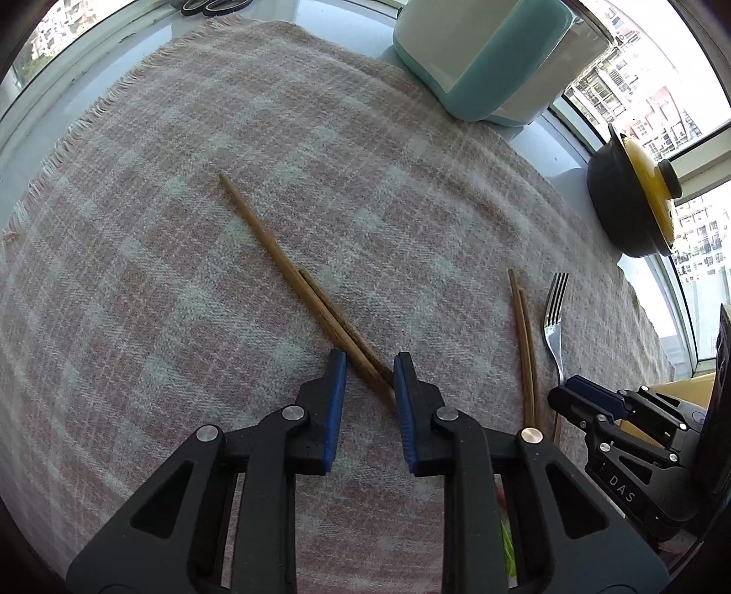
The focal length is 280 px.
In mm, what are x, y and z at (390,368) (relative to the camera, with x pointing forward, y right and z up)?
(133, 12, -39)

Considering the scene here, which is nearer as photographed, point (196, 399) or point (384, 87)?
point (196, 399)

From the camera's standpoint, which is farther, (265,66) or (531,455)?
(265,66)

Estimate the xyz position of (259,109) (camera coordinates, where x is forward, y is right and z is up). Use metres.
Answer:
(0.141, -0.067, 0.112)

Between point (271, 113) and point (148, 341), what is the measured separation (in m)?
0.146

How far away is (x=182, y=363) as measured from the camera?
10.4cm

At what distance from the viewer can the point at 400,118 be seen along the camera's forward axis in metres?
0.172

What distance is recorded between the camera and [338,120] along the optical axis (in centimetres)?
15.5

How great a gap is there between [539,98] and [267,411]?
0.969 feet

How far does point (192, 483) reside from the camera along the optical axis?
0.148 ft

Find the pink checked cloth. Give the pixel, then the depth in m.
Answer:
(411, 182), 0.160 m

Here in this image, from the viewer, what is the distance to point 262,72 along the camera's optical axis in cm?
14.8

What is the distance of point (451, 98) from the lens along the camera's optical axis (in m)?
0.157

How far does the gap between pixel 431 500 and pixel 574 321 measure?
0.173 metres

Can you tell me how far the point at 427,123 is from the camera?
0.178 meters

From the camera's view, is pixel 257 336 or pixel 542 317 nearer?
pixel 257 336

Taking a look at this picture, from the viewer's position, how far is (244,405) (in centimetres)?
10.9

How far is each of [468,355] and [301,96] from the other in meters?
0.193
